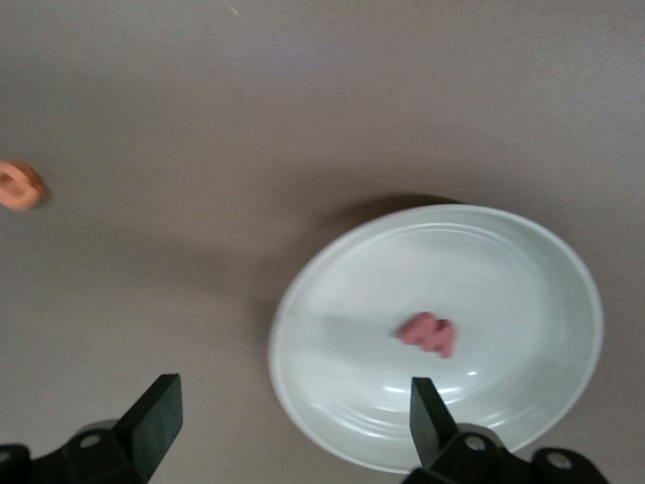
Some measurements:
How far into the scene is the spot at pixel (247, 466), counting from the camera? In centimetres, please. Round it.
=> 31 centimetres
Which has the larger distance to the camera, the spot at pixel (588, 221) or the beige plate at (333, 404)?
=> the beige plate at (333, 404)
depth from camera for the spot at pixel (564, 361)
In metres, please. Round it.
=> 0.25 metres
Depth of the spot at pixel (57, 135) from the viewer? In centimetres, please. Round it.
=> 22 centimetres
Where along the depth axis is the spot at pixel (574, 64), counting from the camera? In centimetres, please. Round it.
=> 20 centimetres
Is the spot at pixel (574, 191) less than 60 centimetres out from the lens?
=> yes
